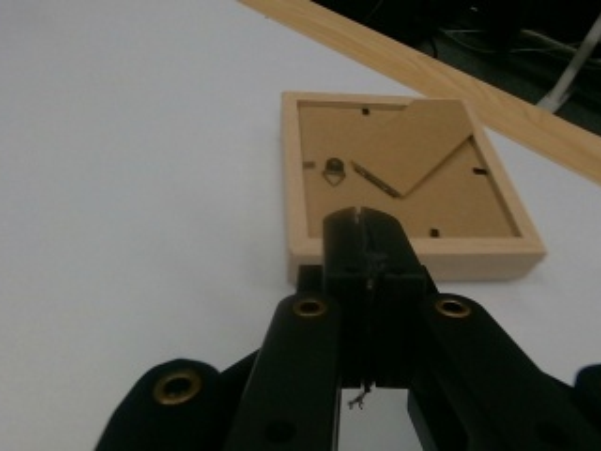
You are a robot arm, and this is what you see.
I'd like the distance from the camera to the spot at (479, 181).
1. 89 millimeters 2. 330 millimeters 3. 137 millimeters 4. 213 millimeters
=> 4.
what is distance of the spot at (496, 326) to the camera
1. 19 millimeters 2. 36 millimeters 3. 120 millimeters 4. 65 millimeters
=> 4.
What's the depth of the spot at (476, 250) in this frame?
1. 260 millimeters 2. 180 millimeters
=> 2.
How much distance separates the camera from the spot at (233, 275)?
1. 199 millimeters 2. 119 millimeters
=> 1.
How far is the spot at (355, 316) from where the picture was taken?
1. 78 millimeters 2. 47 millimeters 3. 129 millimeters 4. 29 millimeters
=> 1.
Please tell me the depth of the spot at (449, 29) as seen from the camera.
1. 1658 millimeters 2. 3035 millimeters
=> 1.
